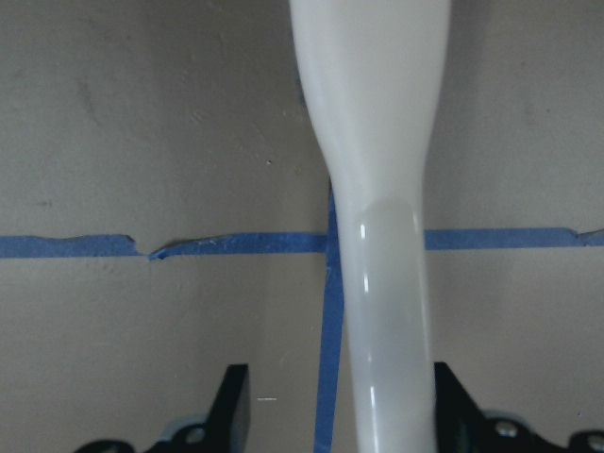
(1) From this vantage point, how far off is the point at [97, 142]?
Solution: Maybe 0.159 meters.
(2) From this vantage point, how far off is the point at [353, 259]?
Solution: Maybe 0.122 meters.
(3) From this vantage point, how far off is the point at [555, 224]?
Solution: Maybe 0.193 meters.
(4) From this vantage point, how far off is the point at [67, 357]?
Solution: Maybe 0.200 meters.
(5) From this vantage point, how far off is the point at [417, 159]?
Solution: Maybe 0.122 meters.
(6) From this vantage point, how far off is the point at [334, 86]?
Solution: Maybe 0.111 meters.
